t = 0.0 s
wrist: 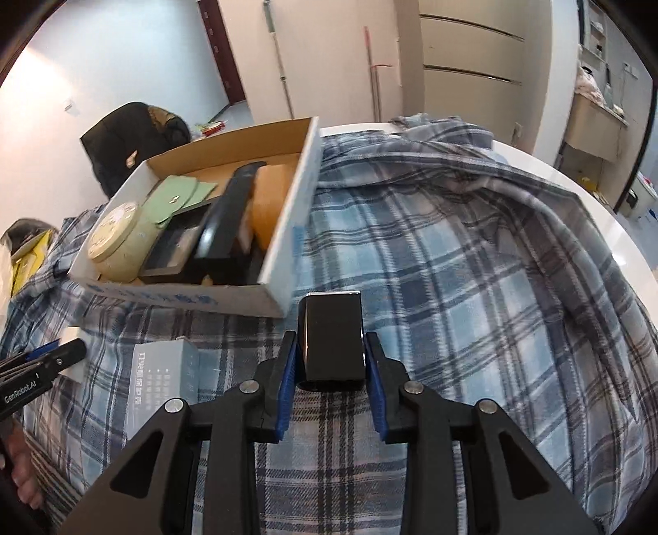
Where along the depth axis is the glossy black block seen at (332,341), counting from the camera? 102 millimetres.
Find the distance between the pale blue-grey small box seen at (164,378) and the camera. 109 millimetres.
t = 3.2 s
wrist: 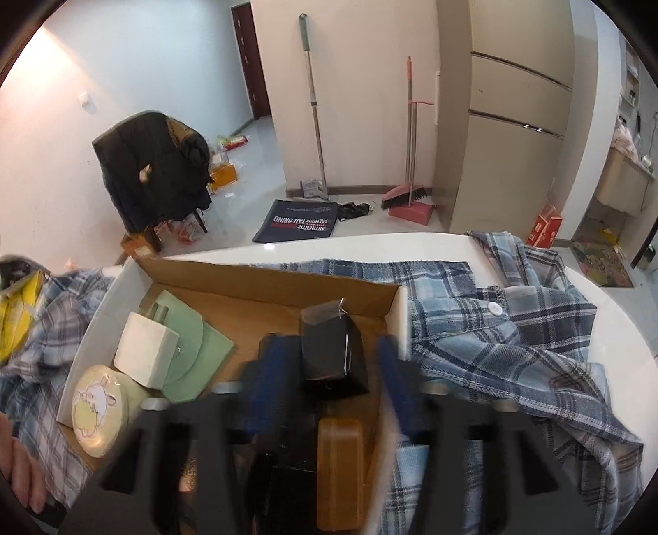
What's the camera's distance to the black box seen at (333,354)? 101 millimetres.
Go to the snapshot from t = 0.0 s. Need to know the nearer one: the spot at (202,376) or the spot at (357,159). The spot at (202,376).
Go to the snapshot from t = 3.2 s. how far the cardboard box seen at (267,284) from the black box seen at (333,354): 86 millimetres.
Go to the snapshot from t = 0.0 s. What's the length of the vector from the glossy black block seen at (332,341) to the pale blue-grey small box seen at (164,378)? 97 millimetres.
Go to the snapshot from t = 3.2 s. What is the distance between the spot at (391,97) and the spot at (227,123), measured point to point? 2675 millimetres.
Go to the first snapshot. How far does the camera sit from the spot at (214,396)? 121 millimetres.
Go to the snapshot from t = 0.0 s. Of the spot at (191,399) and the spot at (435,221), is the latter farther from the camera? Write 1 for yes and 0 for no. 1
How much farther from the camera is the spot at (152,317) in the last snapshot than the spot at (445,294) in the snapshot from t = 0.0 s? 40 millimetres.
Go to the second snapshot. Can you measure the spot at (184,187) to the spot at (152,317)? 1218 millimetres.
